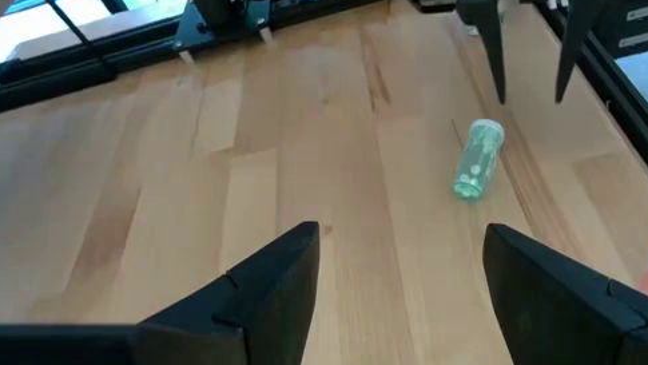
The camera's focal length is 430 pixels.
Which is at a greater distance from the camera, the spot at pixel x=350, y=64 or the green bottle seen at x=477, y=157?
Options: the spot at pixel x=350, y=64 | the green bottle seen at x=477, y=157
the spot at pixel x=350, y=64
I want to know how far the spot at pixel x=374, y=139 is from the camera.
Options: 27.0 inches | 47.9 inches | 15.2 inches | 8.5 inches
15.2 inches
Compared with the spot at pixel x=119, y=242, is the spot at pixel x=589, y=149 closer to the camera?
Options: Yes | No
Yes
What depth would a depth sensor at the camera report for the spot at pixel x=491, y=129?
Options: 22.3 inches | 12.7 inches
12.7 inches
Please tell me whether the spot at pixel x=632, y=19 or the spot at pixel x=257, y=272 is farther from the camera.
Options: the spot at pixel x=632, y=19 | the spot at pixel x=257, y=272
the spot at pixel x=632, y=19
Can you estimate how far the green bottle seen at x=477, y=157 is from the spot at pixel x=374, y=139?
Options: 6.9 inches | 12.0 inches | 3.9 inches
3.9 inches
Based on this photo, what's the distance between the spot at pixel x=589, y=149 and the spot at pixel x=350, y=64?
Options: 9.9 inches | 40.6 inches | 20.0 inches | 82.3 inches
9.9 inches
